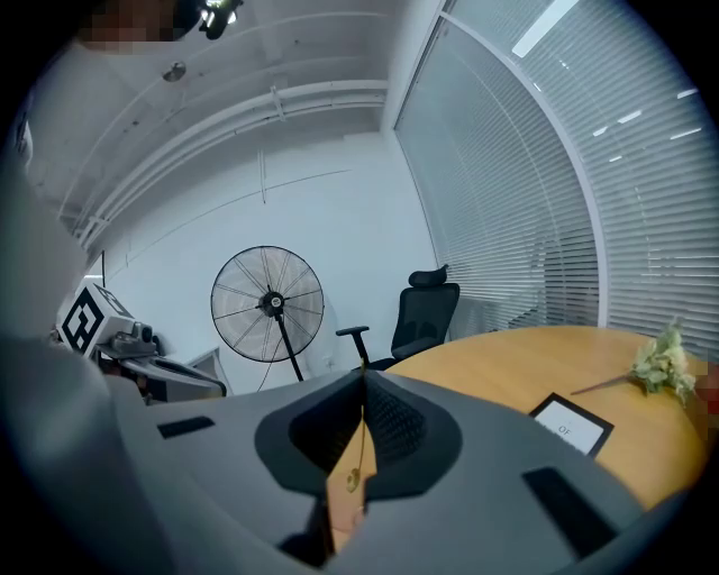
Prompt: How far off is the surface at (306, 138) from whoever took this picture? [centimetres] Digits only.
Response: 139.5

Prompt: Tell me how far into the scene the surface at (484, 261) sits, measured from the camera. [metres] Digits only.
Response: 0.812

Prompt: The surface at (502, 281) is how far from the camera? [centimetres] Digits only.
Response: 72.0

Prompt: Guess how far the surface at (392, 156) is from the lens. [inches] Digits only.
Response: 54.0

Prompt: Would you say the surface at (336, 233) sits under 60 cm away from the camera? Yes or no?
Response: no

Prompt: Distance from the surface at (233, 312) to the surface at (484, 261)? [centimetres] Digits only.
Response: 153.9

